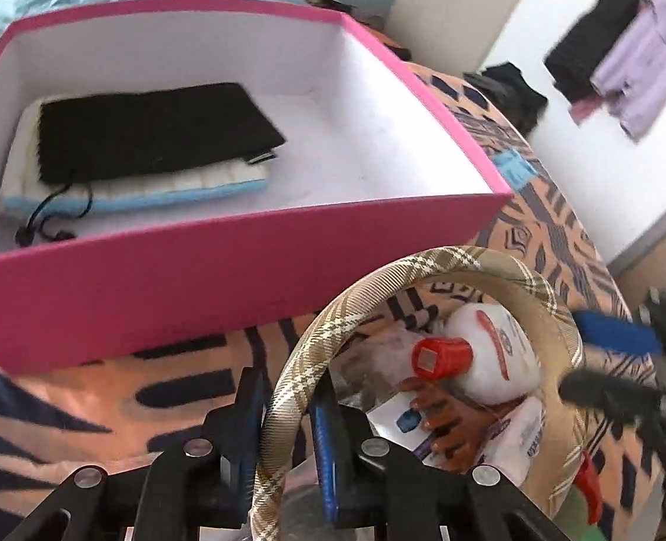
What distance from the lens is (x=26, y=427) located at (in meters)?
0.117

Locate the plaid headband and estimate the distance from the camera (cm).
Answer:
(407, 278), 10.5 cm

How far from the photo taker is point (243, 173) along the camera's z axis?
0.744 feet

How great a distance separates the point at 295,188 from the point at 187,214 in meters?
0.084

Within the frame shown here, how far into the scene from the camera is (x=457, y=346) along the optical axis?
18.8cm

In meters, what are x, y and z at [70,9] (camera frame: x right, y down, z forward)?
(-0.181, -0.197, 0.159)

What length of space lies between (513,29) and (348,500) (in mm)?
1958

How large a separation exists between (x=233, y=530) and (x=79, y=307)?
97 millimetres

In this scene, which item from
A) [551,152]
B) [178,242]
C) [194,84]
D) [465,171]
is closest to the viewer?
[178,242]

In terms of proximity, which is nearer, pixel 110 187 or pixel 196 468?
pixel 196 468

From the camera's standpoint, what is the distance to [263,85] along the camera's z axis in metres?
0.307

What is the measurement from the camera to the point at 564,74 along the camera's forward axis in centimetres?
110.4

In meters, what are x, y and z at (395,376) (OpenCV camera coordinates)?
(0.032, 0.054, 0.178)

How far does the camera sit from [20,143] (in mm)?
161

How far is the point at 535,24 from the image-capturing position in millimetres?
1204

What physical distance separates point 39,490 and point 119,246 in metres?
0.137

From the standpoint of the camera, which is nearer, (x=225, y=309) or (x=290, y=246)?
(x=290, y=246)

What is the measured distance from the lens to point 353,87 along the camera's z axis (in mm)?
288

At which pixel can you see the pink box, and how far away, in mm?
(190, 296), 135 mm
